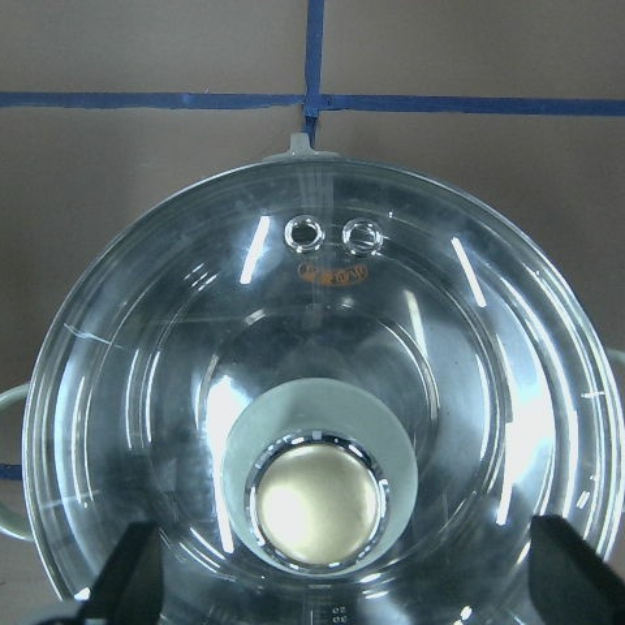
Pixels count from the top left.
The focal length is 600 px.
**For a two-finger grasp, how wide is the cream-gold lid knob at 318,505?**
about 3.7 centimetres

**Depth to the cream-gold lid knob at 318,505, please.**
about 18.3 centimetres

